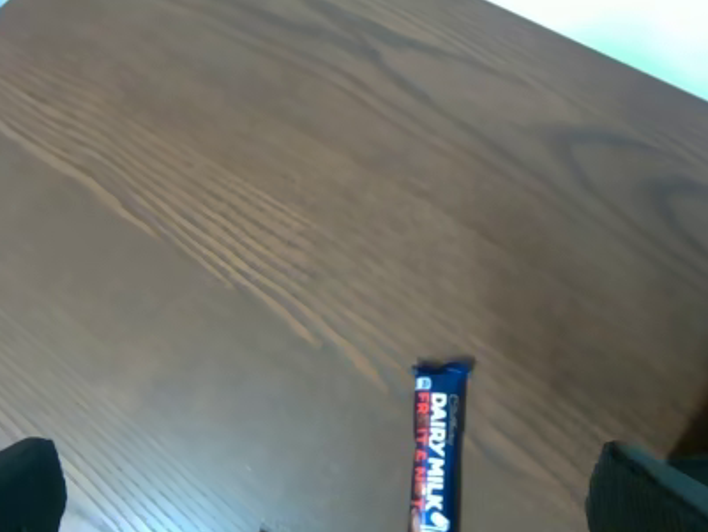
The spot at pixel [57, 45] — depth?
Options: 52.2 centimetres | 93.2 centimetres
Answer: 52.2 centimetres
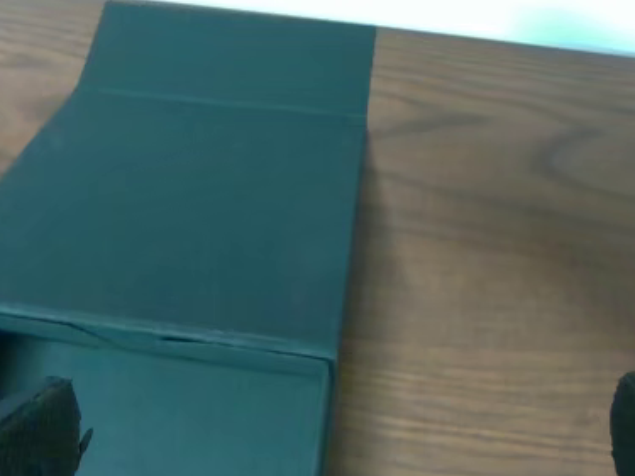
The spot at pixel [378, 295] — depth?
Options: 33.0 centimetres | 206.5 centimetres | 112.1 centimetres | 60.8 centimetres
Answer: 33.0 centimetres
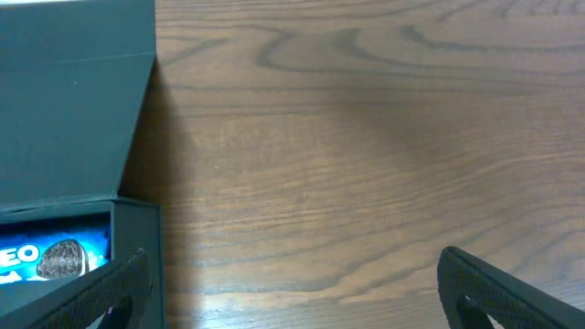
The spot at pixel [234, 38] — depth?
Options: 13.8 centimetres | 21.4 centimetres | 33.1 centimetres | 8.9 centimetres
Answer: 33.1 centimetres
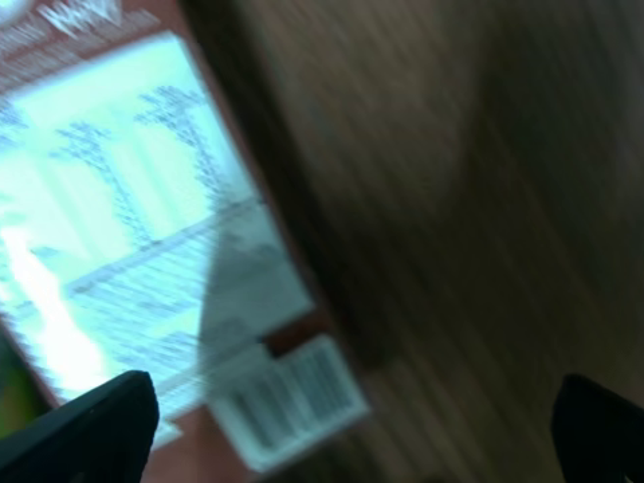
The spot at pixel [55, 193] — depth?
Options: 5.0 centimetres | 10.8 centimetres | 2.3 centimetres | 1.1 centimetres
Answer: 10.8 centimetres
